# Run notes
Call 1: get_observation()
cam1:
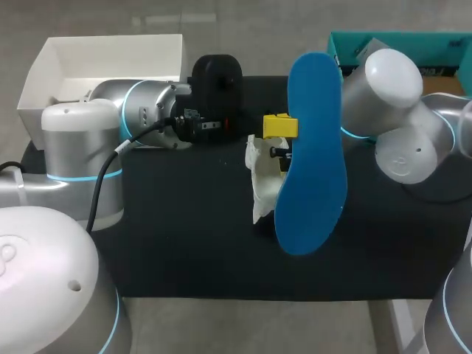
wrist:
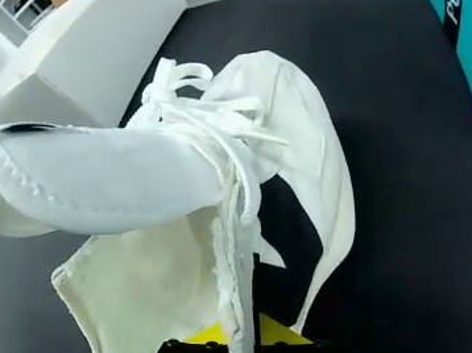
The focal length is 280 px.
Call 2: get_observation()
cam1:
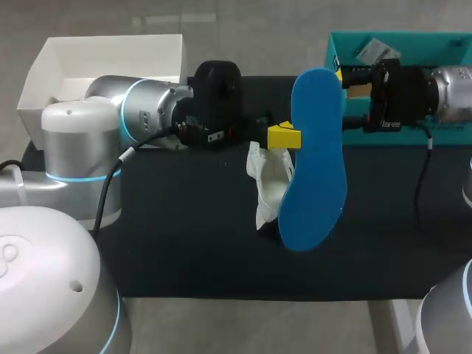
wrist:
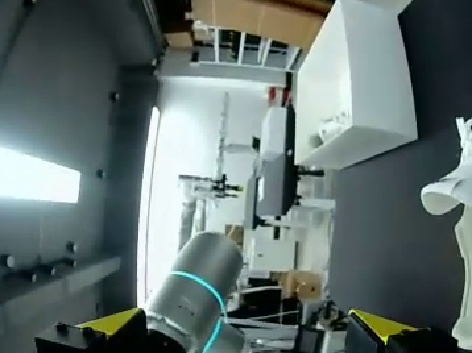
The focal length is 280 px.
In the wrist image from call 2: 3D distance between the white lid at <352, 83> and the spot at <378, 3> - 223.3 centimeters.
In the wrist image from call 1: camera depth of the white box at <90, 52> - 27.6 centimeters.
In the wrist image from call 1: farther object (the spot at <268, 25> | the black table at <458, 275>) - The spot at <268, 25>.
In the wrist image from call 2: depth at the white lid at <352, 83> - 42.6 centimeters.
